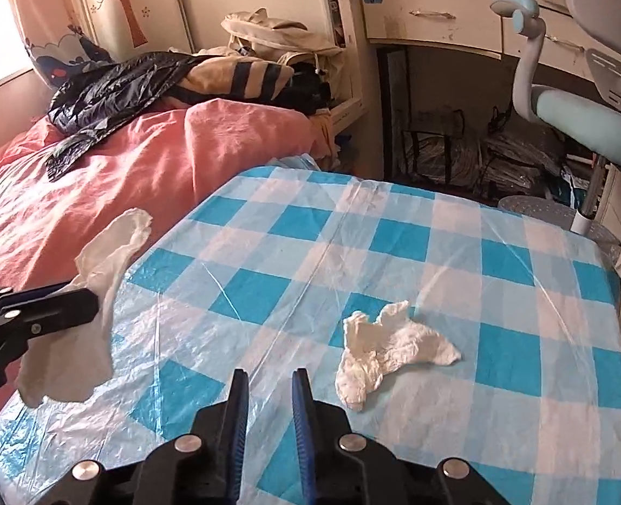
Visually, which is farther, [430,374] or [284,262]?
[284,262]

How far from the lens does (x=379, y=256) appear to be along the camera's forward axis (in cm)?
30.9

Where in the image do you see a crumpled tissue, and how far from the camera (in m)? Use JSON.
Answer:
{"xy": [384, 350], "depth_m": 0.223}

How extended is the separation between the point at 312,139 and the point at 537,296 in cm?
48.3

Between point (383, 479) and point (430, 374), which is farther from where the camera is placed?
point (430, 374)

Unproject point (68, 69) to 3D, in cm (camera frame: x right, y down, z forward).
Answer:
(-91.0, -78.3, 91.9)

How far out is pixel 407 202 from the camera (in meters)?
0.378

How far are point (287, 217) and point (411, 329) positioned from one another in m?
0.198

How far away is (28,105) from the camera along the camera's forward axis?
0.987m

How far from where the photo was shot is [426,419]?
183 millimetres

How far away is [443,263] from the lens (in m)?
0.295

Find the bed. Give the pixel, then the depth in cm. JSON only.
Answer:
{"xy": [81, 196], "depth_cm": 38.2}

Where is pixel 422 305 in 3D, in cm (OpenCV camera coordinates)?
(9.2, 4.0, 25.9)

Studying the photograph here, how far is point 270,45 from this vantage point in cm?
81.1

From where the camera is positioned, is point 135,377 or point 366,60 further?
point 366,60

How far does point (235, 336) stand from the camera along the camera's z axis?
0.821 feet

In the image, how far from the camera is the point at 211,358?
0.770 ft

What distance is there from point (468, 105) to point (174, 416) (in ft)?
5.146

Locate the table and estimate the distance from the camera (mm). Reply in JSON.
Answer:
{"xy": [514, 423], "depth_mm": 168}

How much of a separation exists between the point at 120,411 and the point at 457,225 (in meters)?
0.363
